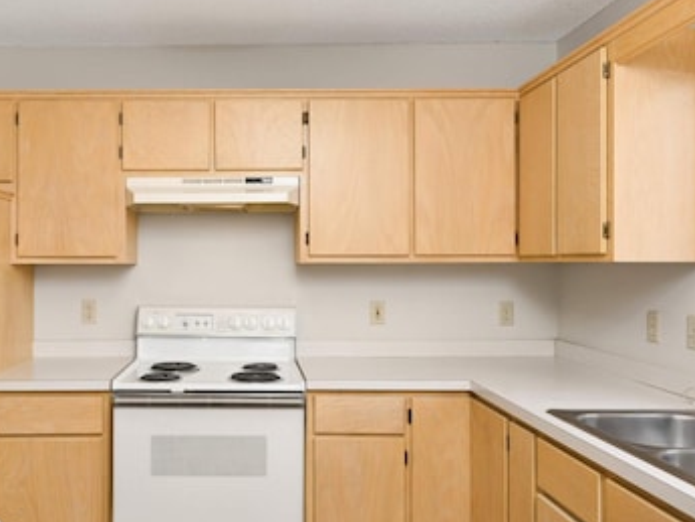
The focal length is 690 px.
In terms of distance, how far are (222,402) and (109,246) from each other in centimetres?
87

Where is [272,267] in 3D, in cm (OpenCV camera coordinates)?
(-37, 3, 331)

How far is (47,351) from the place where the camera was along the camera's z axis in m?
3.15

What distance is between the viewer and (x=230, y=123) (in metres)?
2.98

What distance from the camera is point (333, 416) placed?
8.94 feet

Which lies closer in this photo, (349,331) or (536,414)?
(536,414)

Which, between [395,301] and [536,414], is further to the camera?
[395,301]

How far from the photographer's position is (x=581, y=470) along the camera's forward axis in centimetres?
191

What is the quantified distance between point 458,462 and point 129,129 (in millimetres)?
1931

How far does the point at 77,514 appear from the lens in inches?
102

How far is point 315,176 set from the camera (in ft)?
9.93

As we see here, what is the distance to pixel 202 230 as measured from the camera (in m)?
3.26

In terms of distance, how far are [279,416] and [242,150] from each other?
3.76 feet

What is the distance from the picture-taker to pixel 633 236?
2.35 metres

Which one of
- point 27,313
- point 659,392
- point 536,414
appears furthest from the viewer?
point 27,313

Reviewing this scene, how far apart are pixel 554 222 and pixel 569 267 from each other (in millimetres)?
704

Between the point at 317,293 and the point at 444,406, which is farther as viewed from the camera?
the point at 317,293

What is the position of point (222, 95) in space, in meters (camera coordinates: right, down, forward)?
(-0.55, -0.72, 2.98)

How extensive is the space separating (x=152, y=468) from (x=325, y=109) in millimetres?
1657

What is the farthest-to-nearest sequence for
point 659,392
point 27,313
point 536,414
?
point 27,313, point 659,392, point 536,414

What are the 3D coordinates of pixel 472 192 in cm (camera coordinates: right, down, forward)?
(53, -30, 311)

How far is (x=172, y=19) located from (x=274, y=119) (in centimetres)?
61

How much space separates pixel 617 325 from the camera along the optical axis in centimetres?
294
